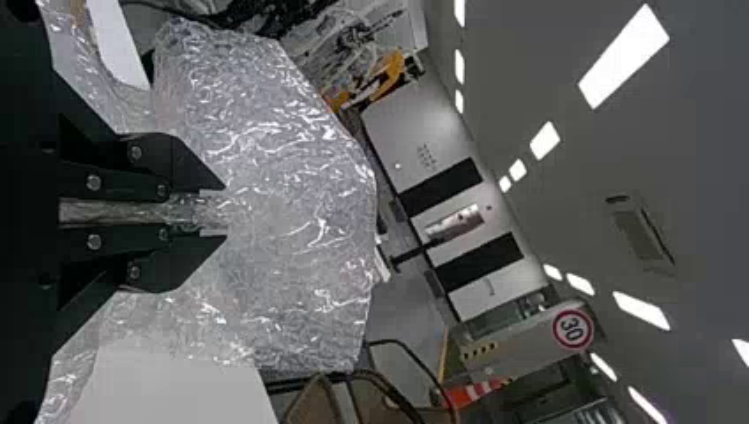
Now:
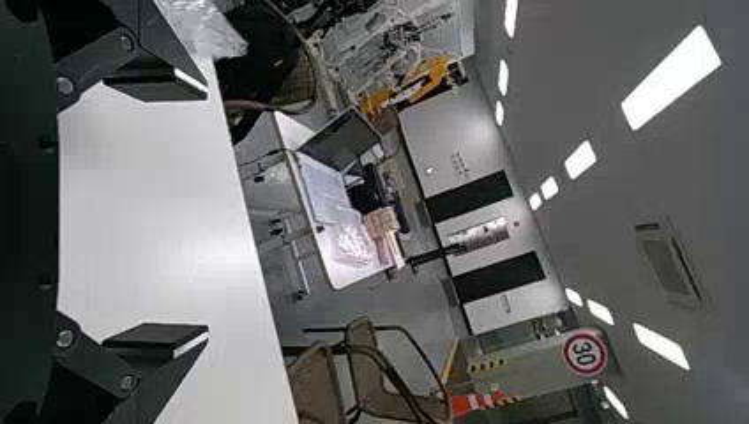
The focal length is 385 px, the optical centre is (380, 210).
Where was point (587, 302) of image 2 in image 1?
[566, 276]
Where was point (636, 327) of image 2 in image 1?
[616, 295]
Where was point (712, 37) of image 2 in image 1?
[659, 15]
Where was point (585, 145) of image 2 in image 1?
[548, 126]
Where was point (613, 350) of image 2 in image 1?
[597, 319]
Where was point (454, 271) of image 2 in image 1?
[435, 262]
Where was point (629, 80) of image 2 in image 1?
[583, 60]
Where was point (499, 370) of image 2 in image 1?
[491, 354]
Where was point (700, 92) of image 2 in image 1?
[652, 68]
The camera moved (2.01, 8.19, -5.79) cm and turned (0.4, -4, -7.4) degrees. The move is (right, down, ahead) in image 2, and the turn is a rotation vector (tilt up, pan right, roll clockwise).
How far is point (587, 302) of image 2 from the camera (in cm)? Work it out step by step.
In image 1: (566, 276)
Lens distortion: small
Without the rotation = (566, 276) rotated by (-0.4, 4, 7.4) degrees = (590, 307)
Parallax in y = 307 − 302 = 5 px, too small to triangulate
Estimated depth ≈ 782.9 cm
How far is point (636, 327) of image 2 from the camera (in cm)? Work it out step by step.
In image 1: (616, 295)
Lens distortion: small
Without the rotation = (616, 295) rotated by (-0.4, 4, 7.4) degrees = (641, 335)
Parallax in y = 335 − 327 = 8 px, too small to triangulate
Estimated depth ≈ 519.3 cm
